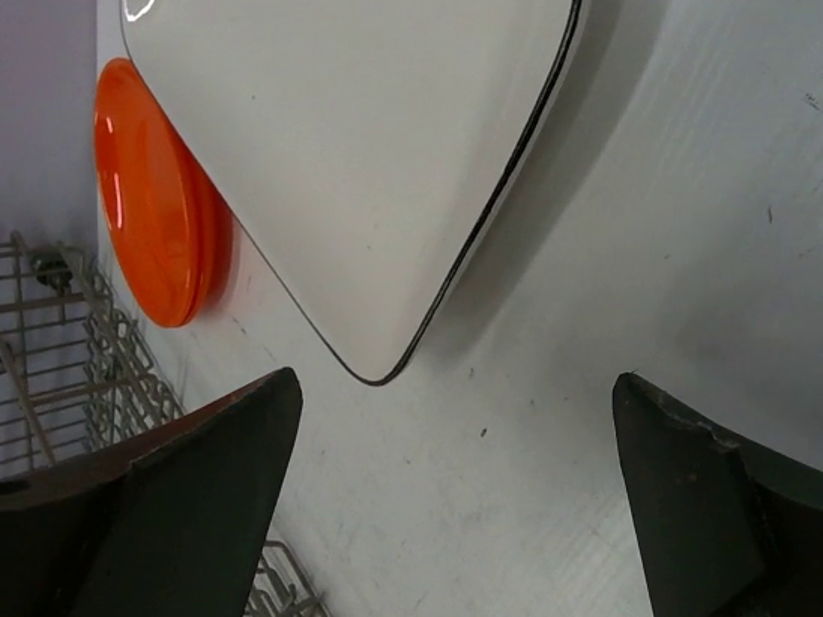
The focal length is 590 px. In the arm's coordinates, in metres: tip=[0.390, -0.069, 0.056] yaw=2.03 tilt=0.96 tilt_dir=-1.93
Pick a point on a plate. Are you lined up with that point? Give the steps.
Plate: pixel (358, 96)
Going straight down, the gripper lands at: (560, 352)
Error right in the picture ≈ -0.094 m
Error up in the picture ≈ 0.081 m
Picture right, in the arm's axes = (cos(yaw), sin(yaw)) = (cos(2.03), sin(2.03)) = (-0.443, 0.896)
Picture up, in the arm's axes = (-sin(yaw), cos(yaw)) = (-0.896, -0.443)
Move = error right × picture right + error up × picture up = -0.094 × (-0.443, 0.896) + 0.081 × (-0.896, -0.443) = (-0.031, -0.120) m
Target = tip + move = (0.390, -0.069) + (-0.031, -0.120) = (0.359, -0.189) m
Length of the move = √((-0.031)² + (-0.120)²) = 0.124 m
Lined up (within 0.02 m)? 0.124 ≥ 0.02, so no
